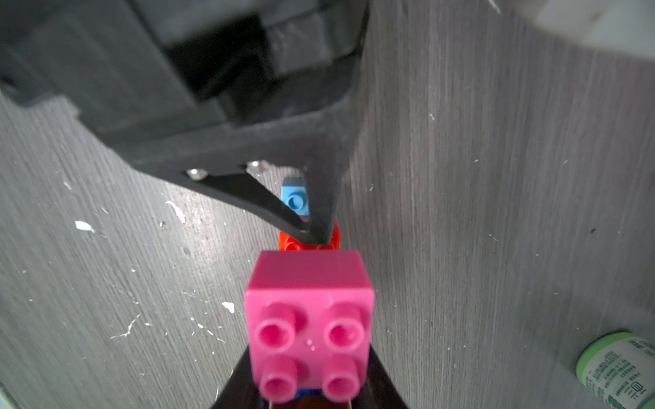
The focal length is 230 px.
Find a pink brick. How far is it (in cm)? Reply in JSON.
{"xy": [308, 296], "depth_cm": 5.7}
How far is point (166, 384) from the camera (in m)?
0.189
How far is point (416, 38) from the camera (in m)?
0.125
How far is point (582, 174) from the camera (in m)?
0.155
